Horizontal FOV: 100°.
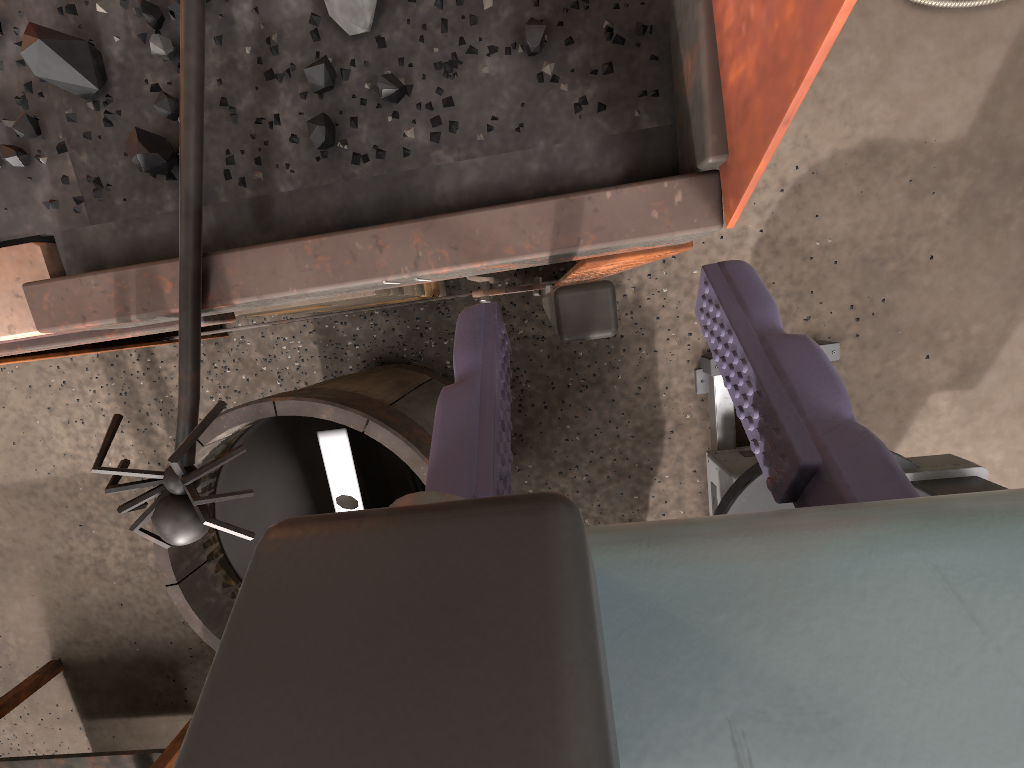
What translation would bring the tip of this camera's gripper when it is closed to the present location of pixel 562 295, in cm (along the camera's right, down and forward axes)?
(1.2, -0.1, -2.9)

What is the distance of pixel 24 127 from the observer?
250 mm

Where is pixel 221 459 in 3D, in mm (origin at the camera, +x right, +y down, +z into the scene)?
(-162, 42, 240)

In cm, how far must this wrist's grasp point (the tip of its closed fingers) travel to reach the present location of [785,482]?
7.4

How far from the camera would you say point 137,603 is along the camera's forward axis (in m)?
1.23

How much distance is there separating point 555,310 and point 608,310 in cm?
1.1

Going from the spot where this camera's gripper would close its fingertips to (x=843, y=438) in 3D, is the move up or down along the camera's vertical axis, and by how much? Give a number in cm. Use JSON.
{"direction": "down", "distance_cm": 2.6}

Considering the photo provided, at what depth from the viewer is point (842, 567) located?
47 millimetres

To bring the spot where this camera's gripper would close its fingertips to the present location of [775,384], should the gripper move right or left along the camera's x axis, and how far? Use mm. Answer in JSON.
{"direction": "right", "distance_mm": 50}

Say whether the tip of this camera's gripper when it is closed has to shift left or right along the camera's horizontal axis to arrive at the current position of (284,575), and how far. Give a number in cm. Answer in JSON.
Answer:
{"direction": "left", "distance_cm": 1.8}

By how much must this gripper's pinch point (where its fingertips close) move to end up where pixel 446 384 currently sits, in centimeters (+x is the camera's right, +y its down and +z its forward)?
(-14.0, 1.8, 80.7)

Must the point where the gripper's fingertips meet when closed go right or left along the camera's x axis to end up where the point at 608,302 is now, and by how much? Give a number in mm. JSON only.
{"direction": "right", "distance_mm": 21}

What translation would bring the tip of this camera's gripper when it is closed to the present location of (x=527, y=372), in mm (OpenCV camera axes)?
(39, -11, 912)

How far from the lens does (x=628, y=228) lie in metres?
0.22

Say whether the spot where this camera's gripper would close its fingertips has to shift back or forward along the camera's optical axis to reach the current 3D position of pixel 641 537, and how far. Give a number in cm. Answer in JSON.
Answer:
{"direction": "back", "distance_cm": 6.3}

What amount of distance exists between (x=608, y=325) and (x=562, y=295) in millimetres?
11

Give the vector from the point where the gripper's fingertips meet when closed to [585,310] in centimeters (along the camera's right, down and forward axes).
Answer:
(1.7, 0.2, -2.9)

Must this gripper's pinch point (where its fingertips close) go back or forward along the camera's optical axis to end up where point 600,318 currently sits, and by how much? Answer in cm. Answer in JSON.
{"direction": "back", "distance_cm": 2.9}

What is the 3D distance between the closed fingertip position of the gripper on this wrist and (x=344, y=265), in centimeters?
15.4
